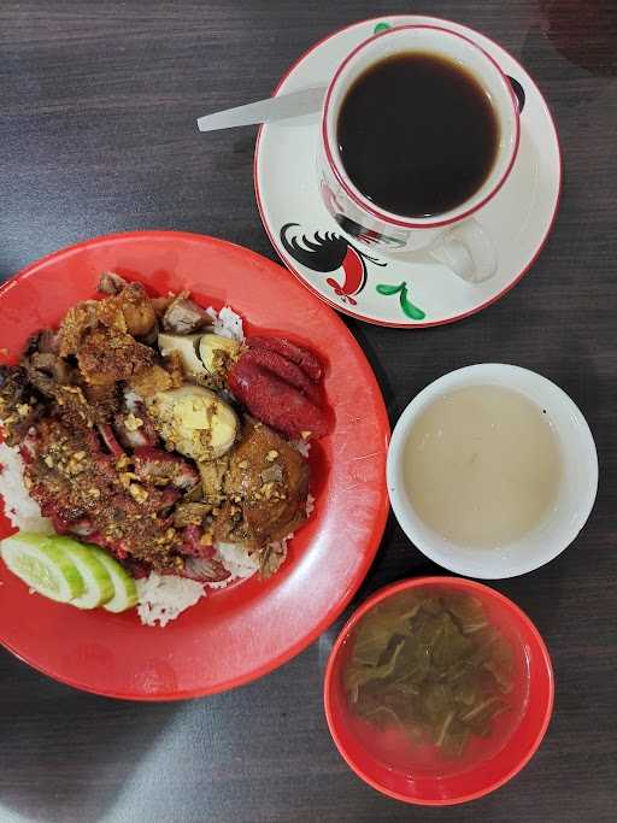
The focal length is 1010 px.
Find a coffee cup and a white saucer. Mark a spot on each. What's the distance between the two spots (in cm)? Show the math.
Coffee cup: at (457, 218), depth ~ 43.1 cm
White saucer: at (399, 274), depth ~ 48.8 cm
Gap across the image ~ 2.5 cm
Depth gap = 48.8 - 43.1 = 5.7 cm
Distance = sqrt(gap across the image**2 + depth gap**2) = sqrt(2.5**2 + 5.7**2) = 6.2 cm
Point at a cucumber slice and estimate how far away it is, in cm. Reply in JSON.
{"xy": [87, 572], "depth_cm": 49.7}
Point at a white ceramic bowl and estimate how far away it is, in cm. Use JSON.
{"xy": [568, 488], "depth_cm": 48.0}
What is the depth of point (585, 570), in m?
0.534
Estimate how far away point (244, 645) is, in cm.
50.6
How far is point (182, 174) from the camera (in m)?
0.523
